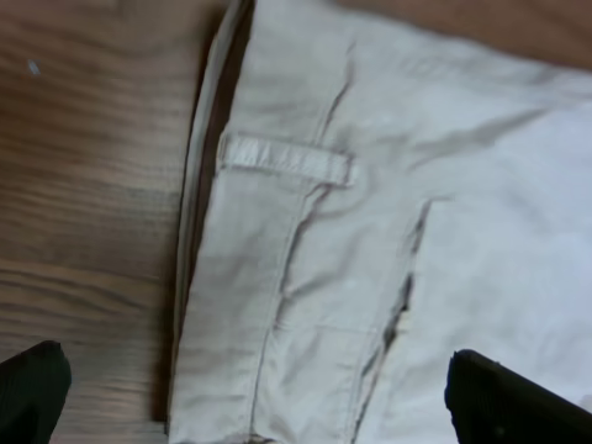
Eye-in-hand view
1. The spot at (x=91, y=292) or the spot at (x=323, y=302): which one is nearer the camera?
Of the spot at (x=91, y=292) and the spot at (x=323, y=302), nearest the camera position is the spot at (x=91, y=292).
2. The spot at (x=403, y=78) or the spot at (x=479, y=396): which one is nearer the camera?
Of the spot at (x=403, y=78) and the spot at (x=479, y=396), nearest the camera position is the spot at (x=479, y=396).
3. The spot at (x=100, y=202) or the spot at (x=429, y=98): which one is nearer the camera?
Of the spot at (x=100, y=202) and the spot at (x=429, y=98), nearest the camera position is the spot at (x=100, y=202).
